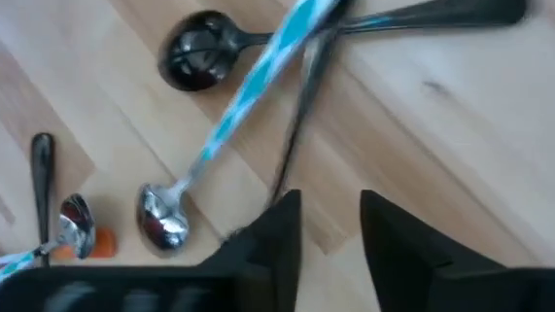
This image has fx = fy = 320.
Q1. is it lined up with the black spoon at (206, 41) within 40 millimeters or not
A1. No

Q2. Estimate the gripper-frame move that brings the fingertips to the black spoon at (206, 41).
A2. Left 62 millimeters, then up 51 millimeters, then forward 82 millimeters

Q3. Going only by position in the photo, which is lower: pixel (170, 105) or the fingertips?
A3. The fingertips

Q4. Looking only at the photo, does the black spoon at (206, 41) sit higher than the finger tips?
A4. Yes

